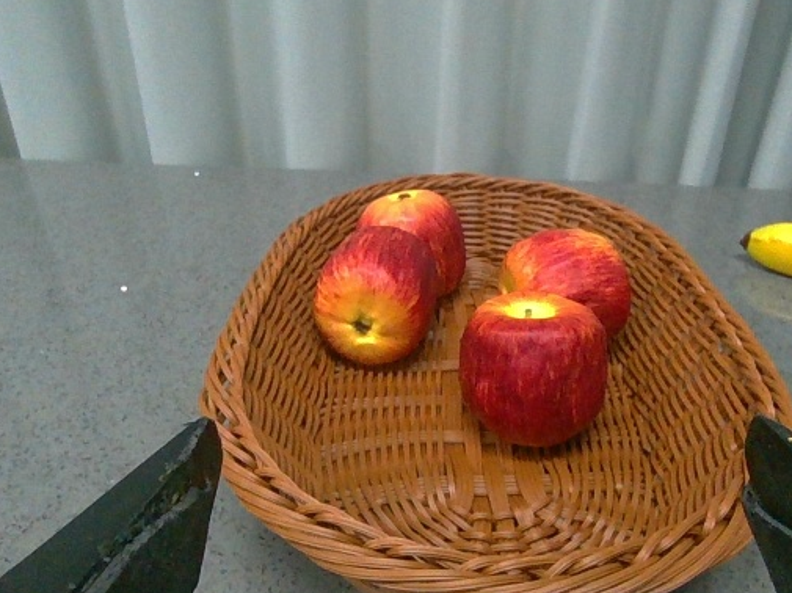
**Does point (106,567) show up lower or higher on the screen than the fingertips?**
lower

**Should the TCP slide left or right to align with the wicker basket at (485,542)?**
right

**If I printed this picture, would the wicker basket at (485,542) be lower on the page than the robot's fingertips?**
yes

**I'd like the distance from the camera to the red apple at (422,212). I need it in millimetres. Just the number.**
375

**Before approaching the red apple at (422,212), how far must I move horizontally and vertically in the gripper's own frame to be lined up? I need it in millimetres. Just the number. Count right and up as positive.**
-5, -75

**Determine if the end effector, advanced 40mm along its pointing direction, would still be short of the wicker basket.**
yes

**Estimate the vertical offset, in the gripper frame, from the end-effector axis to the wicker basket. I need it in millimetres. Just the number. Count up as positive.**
-136

